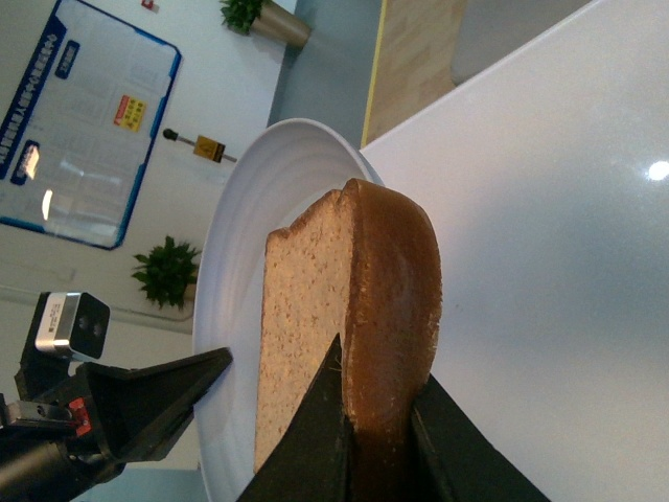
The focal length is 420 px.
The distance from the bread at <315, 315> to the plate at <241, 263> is 14 cm.
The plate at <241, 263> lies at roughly 27 cm from the camera.
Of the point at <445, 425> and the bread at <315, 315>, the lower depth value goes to the point at <445, 425>.
